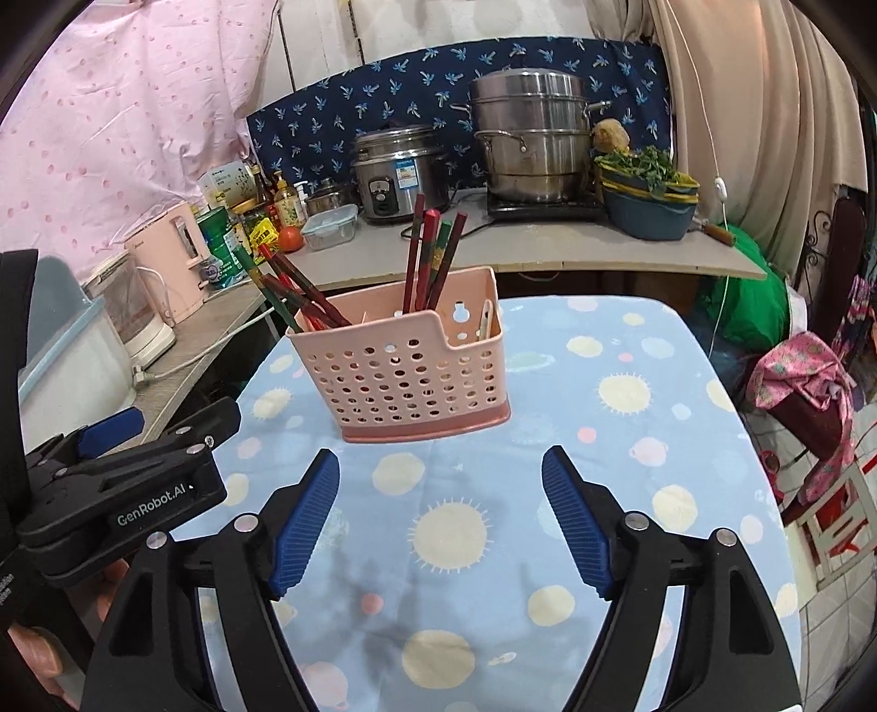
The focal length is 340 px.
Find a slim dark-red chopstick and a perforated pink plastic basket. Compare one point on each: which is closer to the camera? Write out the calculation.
Slim dark-red chopstick: at (461, 216), depth ≈ 21.0 cm
Perforated pink plastic basket: at (406, 377), depth ≈ 29.6 cm
Compare the depths: 21.0 < 29.6
Closer to the camera: slim dark-red chopstick
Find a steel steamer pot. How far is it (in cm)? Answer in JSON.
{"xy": [531, 117], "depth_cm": 54.4}
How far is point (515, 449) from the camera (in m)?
0.31
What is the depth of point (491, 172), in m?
0.70
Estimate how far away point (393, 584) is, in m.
0.23
